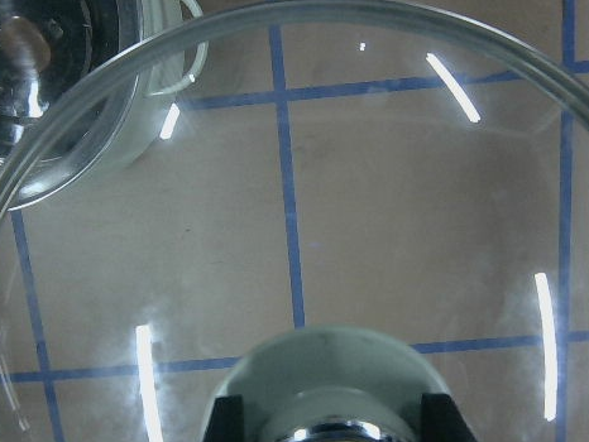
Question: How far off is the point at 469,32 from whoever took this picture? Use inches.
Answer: Looks like 7.3in.

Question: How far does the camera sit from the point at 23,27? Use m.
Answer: 0.440m from the camera.

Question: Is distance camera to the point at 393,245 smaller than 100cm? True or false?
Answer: true

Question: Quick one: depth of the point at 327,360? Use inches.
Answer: Roughly 6.5in from the viewpoint.

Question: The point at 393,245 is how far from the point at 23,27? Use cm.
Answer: Roughly 34.7cm.

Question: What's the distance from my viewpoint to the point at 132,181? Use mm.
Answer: Depth: 507mm.

